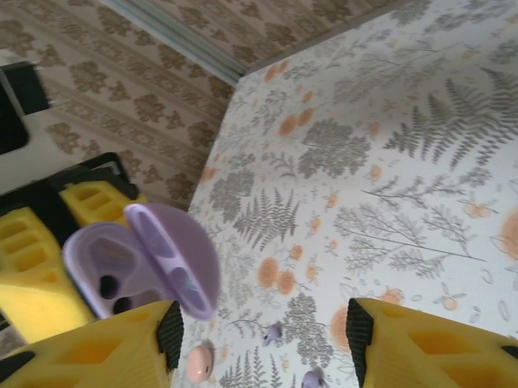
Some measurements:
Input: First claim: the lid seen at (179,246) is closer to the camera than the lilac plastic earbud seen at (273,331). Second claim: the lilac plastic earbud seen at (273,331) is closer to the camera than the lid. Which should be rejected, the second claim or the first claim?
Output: The second claim.
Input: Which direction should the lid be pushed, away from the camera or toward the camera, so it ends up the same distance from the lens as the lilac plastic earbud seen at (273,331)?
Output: Away from the camera.
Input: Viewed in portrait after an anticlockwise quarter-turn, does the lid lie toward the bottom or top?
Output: Bottom.
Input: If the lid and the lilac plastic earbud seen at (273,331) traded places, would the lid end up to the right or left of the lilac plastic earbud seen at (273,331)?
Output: Right.
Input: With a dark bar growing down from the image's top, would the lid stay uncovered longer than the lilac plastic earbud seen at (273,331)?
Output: No.
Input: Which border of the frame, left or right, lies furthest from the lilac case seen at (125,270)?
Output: Right.
